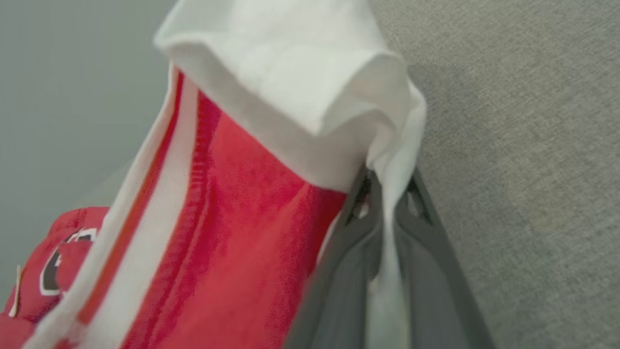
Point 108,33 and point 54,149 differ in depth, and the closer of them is point 108,33.
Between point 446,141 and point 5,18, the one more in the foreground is point 446,141.
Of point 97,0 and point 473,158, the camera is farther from point 97,0.
